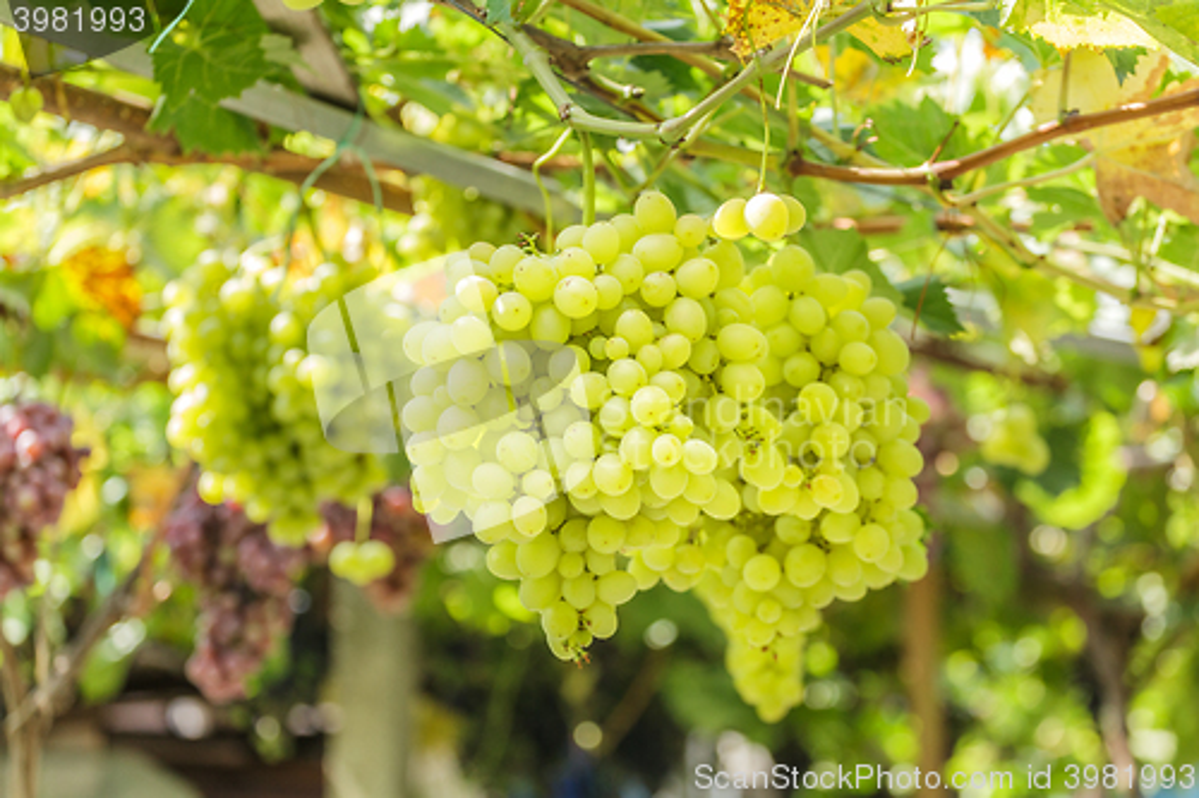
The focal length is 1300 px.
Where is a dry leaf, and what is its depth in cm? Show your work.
Location: (106, 281)
Edges: (73, 252), (140, 312)
Span in the image = √((140 − 73)² + (312 − 252)²) = 90 px
Real span ≈ 7.2 cm
Depth = focal length × real span ÷ span in the image = 1300 × 7.2 ÷ 90 = 104.0 cm
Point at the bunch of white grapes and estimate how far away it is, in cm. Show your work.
Location: (670, 427)
Edges: (406, 336), (919, 518)
Span in the image = √((919 − 406)² + (518 − 336)²) = 544 px
Real span ≈ 22.9 cm
Depth = focal length × real span ÷ span in the image = 1300 × 22.9 ÷ 544 = 54.7 cm
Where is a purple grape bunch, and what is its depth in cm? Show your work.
Location: (233, 593)
Edges: (221, 504), (243, 696)
Span in the image = √((243 − 221)² + (696 − 504)²) = 193 px
Real span ≈ 14.8 cm
Depth = focal length × real span ÷ span in the image = 1300 × 14.8 ÷ 193 = 99.7 cm
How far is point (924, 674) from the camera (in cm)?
140.8
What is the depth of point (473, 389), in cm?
52.8
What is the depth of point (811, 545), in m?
0.596
